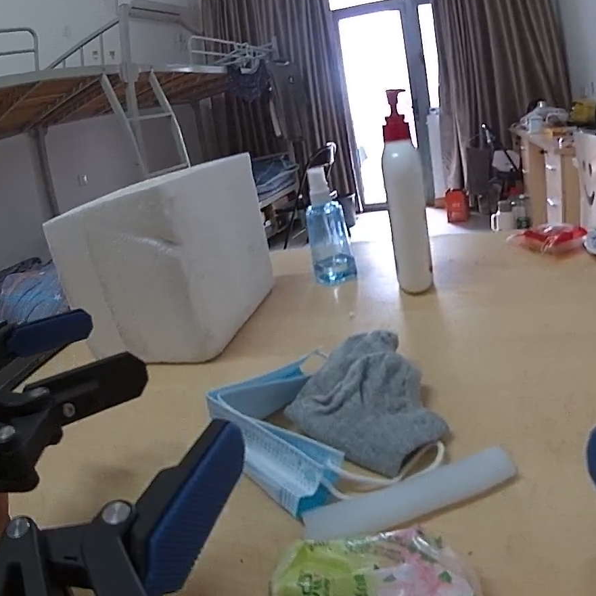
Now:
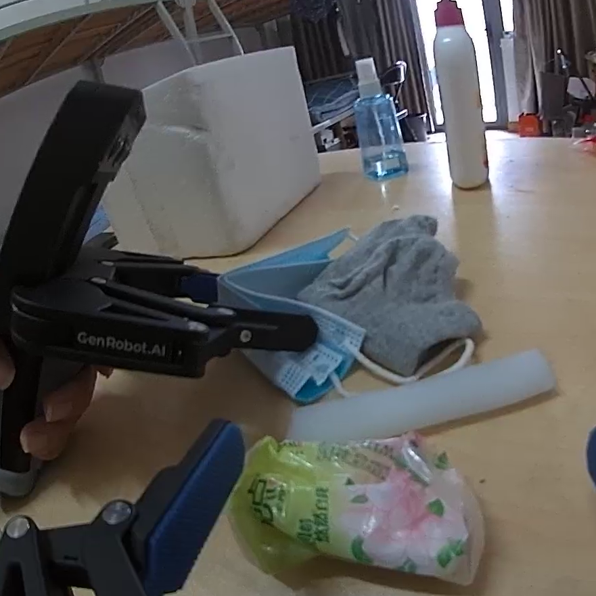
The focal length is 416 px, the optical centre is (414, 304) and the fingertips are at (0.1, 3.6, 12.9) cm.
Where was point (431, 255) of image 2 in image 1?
[398, 369]
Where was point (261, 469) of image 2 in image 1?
[303, 567]
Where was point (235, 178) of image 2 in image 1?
[205, 289]
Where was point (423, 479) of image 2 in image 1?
[432, 557]
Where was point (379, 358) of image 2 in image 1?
[367, 464]
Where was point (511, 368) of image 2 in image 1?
[478, 462]
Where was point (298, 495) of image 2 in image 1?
[340, 582]
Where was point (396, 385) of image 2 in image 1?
[385, 486]
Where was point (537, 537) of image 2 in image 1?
[520, 588]
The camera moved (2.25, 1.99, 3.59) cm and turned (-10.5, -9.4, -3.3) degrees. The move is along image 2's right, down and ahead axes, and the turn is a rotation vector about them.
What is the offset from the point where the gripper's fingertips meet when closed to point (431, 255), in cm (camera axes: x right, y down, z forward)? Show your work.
Same point in image 1: (398, 369)
Lens distortion: small
With the camera's turn undone = (398, 369) rotated by (10.5, 9.4, 3.3) degrees = (465, 293)
Disparity in y = 293 - 255 = 38 px
Pixels from centre = 293 - 304 = -11 px
Depth = (focal length × move down - pixels from centre × move ahead) / disparity = (416 × 1.99 - (-11) × 3.59) / 38 = (827.84 - (-39.49)) / 38 = 867.33 / 38 = 22.8 cm
Right of the camera = (x - centre x) × depth / focal length = (431 - 414) × 22.8 / 416 = 0.9 cm
Down from the camera = (y - centre y) × depth / focal length = (255 - 304) × 22.8 / 416 = -2.7 cm
Offset = (right, down, depth) - fingertips = (0.9, -2.7, 22.8) - (0.1, 3.6, 12.9) = (0.8, -6.3, 9.9) cm
Between the fingers? no
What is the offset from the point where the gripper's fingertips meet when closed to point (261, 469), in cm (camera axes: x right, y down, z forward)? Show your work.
Same point in image 1: (303, 567)
Lens distortion: noticeable, but triangulation still works here
With the camera's turn undone = (303, 567) rotated by (10.5, 9.4, 3.3) degrees = (369, 460)
Disparity in x = 369 - 261 = 108 px
Pixels from centre = 369 - 414 = -45 px
Depth = (focal length × move right - pixels from centre × move ahead) / disparity = (416 × 2.25 - (-45) × 3.59) / 108 = (936 - (-161.55)) / 108 = 1097.55 / 108 = 10.2 cm
Right of the camera ≈ -4.2 cm
Down from the camera ≈ 4.5 cm
Offset = (right, down, depth) - fingertips = (-4.2, 4.5, 10.2) - (0.1, 3.6, 12.9) = (-4.3, 0.9, -2.7) cm
Between the fingers? maybe
